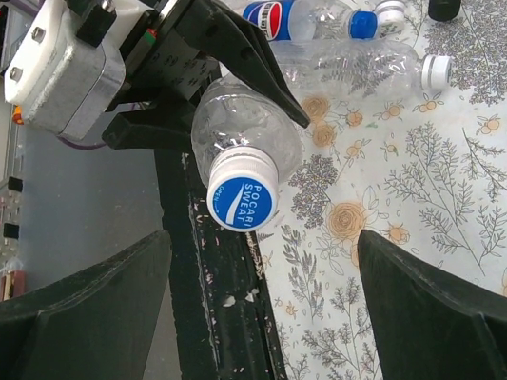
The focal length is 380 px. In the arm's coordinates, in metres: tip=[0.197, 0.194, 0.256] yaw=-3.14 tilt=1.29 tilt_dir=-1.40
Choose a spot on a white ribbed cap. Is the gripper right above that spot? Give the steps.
White ribbed cap: pixel (243, 184)
Spot straight below the gripper: (397, 293)
Gap right in the picture ≈ -0.003 m
Gap up in the picture ≈ 0.020 m
Picture right, in the arm's axes = (cos(yaw), sin(yaw)) = (cos(-3.14), sin(-3.14)) = (-1.000, -0.002)
Picture up, in the arm's axes = (-sin(yaw), cos(yaw)) = (0.002, -1.000)
Move = gap right * picture right + gap up * picture up = -0.003 * (-1.000, -0.002) + 0.020 * (0.002, -1.000) = (0.003, -0.020) m
Goal = tip + move = (0.197, 0.194) + (0.003, -0.020) = (0.200, 0.174) m
Length of the move = sqrt(0.003^2 + (-0.020)^2) = 0.02022 m
Lined up (within 0.02 m)? 0.02022 >= 0.02, so no
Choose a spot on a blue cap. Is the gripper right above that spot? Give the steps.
Blue cap: pixel (363, 25)
Spot straight below the gripper: (397, 293)
Gap right in the picture ≈ 0.009 m (measured parallel to the ground, though from here the point appears left of the landing spot)
Gap up in the picture ≈ 0.275 m
Picture right, in the arm's axes = (cos(yaw), sin(yaw)) = (cos(-3.14), sin(-3.14)) = (-1.000, -0.002)
Picture up, in the arm's axes = (-sin(yaw), cos(yaw)) = (0.002, -1.000)
Move = gap right * picture right + gap up * picture up = 0.009 * (-1.000, -0.002) + 0.275 * (0.002, -1.000) = (-0.008, -0.275) m
Goal = tip + move = (0.197, 0.194) + (-0.008, -0.275) = (0.189, -0.081) m
Length of the move = sqrt((-0.008)^2 + (-0.275)^2) = 0.275 m
Lined up (within 0.02 m)? 0.275 >= 0.02, so no
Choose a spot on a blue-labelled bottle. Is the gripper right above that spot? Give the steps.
Blue-labelled bottle: pixel (310, 17)
Spot straight below the gripper: (397, 293)
Gap right in the picture ≈ -0.048 m
Gap up in the picture ≈ 0.307 m
Picture right, in the arm's axes = (cos(yaw), sin(yaw)) = (cos(-3.14), sin(-3.14)) = (-1.000, -0.002)
Picture up, in the arm's axes = (-sin(yaw), cos(yaw)) = (0.002, -1.000)
Move = gap right * picture right + gap up * picture up = -0.048 * (-1.000, -0.002) + 0.307 * (0.002, -1.000) = (0.049, -0.307) m
Goal = tip + move = (0.197, 0.194) + (0.049, -0.307) = (0.246, -0.113) m
Length of the move = sqrt(0.049^2 + (-0.307)^2) = 0.311 m
Lined up (within 0.02 m)? 0.311 >= 0.02, so no
